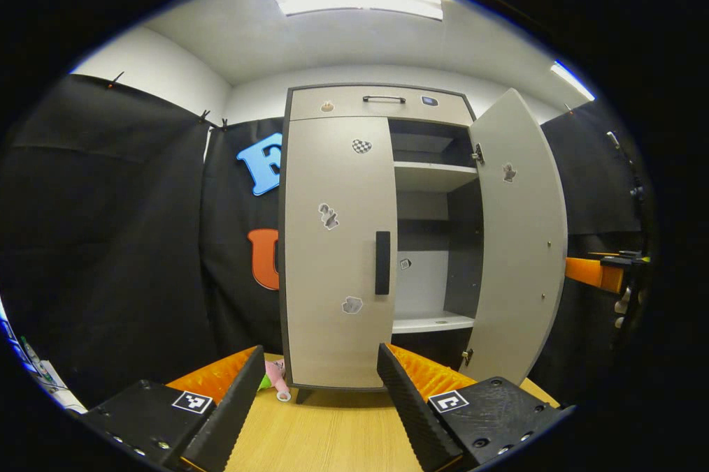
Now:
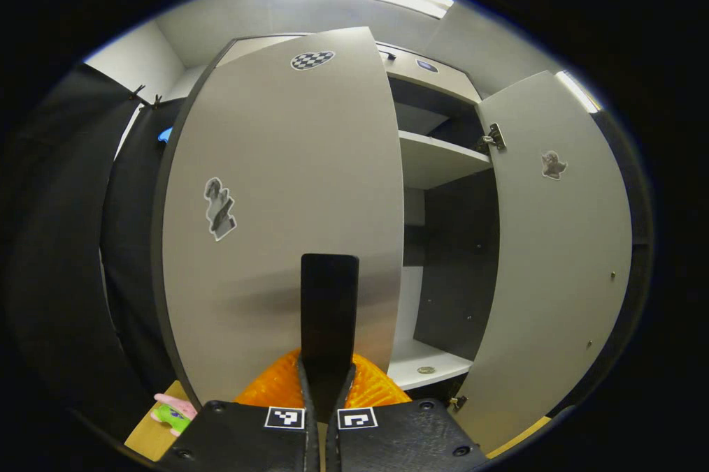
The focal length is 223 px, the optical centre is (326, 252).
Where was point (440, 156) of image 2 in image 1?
[444, 173]
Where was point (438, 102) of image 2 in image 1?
[440, 131]
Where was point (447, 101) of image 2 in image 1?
[446, 129]
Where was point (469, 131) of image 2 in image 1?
[466, 148]
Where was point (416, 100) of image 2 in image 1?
[425, 131]
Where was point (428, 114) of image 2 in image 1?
[438, 139]
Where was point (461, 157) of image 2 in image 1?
[456, 172]
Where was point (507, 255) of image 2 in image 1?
[488, 238]
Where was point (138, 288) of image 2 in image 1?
[232, 272]
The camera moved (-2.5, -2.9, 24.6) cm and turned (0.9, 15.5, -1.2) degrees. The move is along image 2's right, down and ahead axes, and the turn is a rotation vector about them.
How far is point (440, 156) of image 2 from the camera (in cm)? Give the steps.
Same point in image 1: (444, 173)
Lens distortion: too large to triangulate
Estimated depth ~ 28.9 cm
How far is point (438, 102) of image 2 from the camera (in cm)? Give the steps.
Same point in image 1: (440, 131)
Lens distortion: too large to triangulate
Estimated depth ~ 29.3 cm
